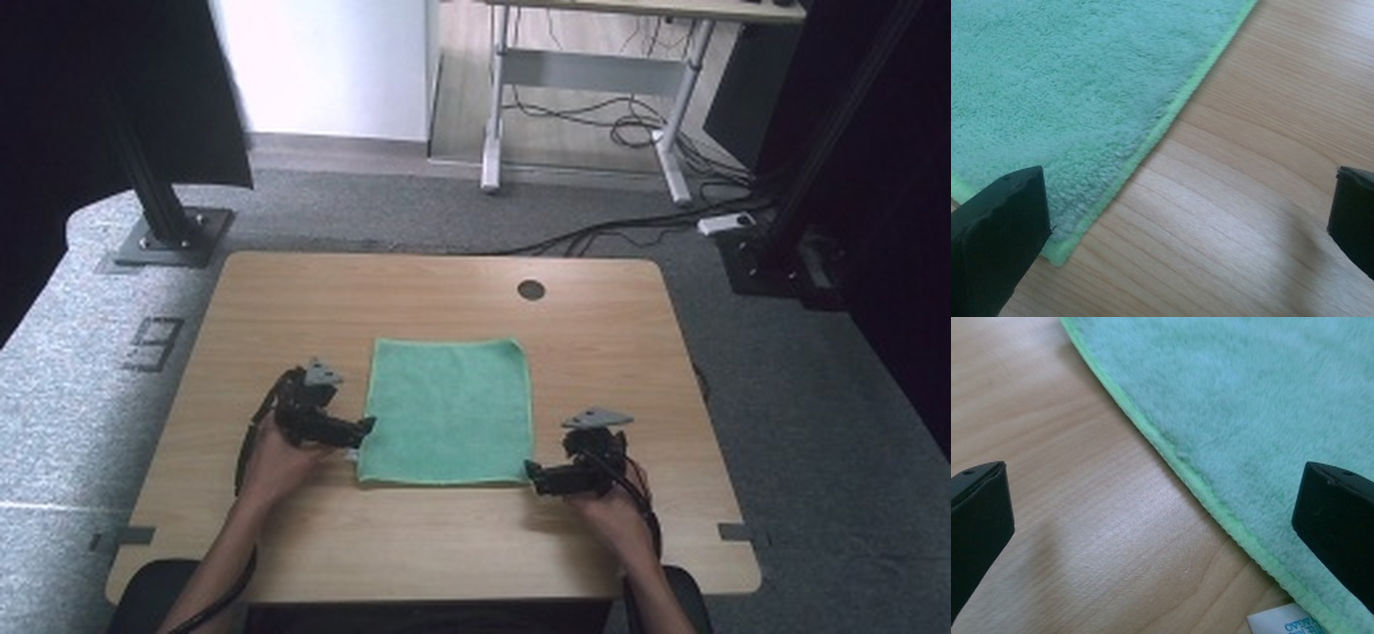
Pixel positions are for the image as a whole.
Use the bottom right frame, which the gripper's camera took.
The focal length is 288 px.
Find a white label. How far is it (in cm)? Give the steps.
Position in the image: (1280, 621)
Opposite edges: (1247, 618), (1312, 618)
Apparent size = 1312 - 1247 = 65 px
Physical size ≈ 2.3 cm
Depth = focal length × physical size / apparent size = 288 × 2.3 / 65 = 10.2 cm
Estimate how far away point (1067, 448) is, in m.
0.132
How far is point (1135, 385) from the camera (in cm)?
14.9
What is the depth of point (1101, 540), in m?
0.114
